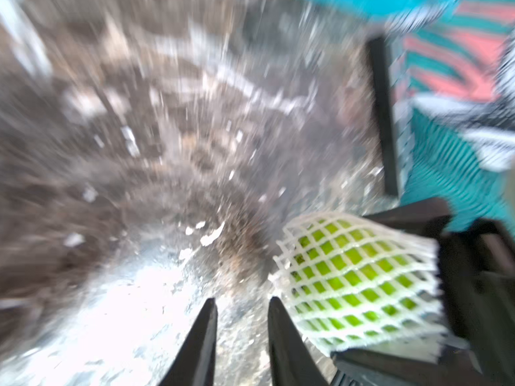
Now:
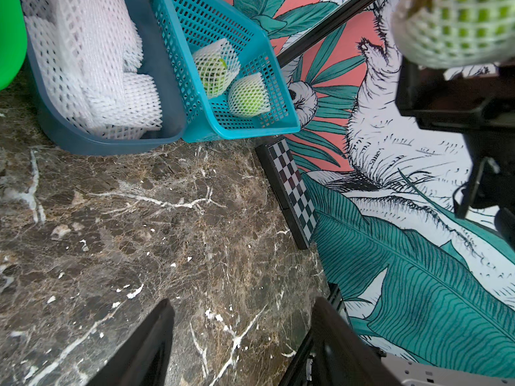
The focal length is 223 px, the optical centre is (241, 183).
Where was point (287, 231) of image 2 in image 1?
[380, 169]
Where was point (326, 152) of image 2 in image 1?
[455, 66]
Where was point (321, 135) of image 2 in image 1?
[456, 38]
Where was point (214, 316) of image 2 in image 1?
hidden
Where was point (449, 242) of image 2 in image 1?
out of view
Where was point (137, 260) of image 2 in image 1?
[220, 181]
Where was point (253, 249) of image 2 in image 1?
[346, 189]
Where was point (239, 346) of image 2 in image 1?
hidden
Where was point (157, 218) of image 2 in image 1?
[248, 117]
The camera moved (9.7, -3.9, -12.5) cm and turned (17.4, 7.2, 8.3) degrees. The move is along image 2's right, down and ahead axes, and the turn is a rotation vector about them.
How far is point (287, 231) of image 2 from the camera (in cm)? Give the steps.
Same point in image 1: (380, 169)
Lens distortion: small
Corrected for the turn = (380, 169) rotated by (-17.4, -7.2, -8.3) degrees = (347, 219)
Parallax in x = 347 - 287 = 60 px
Pixels from centre = 347 - 241 = 106 px
Depth = (focal length * move right - pixels from centre * move ahead) / parallax = (223 * 9.7 - 106 * (-12.5)) / 60 = (2163.1 - (-1325)) / 60 = 3488.1 / 60 = 58.1 cm
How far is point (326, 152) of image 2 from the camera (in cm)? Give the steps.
Same point in image 1: (455, 66)
Lens distortion: small, but non-square pixels can throw off triangulation
Depth by eye ~ 71.9 cm
